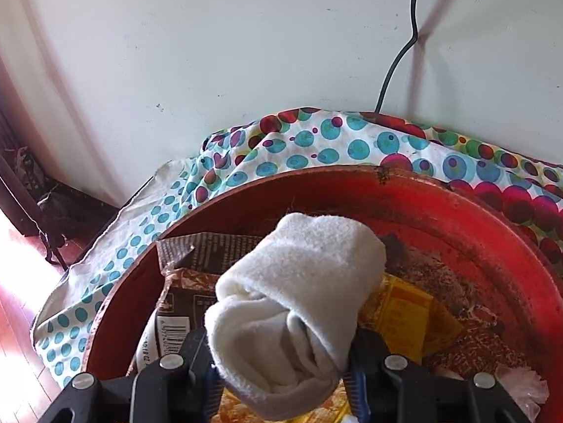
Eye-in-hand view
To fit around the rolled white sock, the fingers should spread 4.8 centimeters.
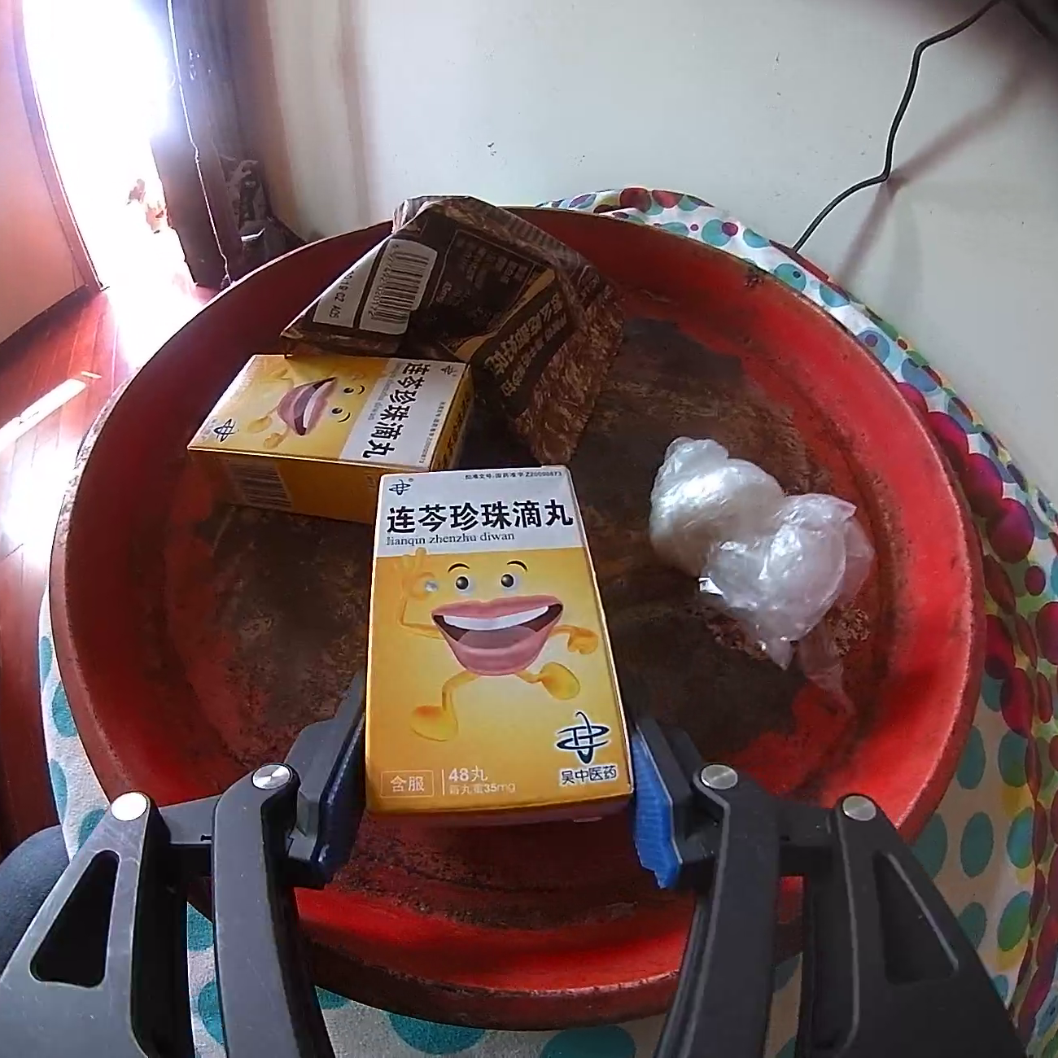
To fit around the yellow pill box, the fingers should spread 5.0 centimeters.
